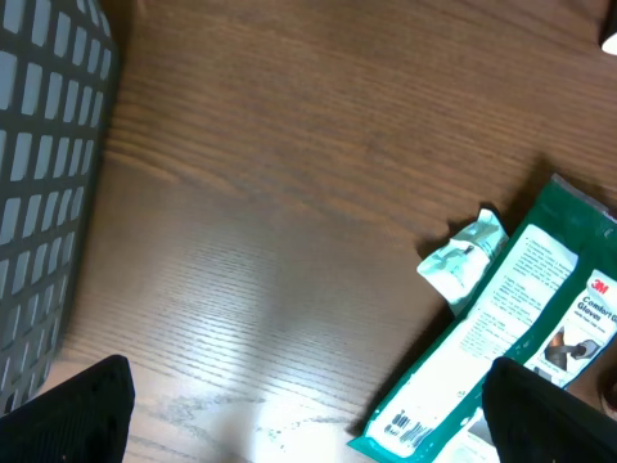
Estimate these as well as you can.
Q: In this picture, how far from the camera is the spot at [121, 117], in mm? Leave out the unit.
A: 360
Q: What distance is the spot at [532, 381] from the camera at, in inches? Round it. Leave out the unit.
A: 3
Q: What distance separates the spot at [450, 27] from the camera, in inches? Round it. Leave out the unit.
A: 14
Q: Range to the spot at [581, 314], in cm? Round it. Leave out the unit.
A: 35
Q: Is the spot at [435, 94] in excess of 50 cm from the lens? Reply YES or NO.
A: NO
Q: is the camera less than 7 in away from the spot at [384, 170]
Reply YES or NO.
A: NO
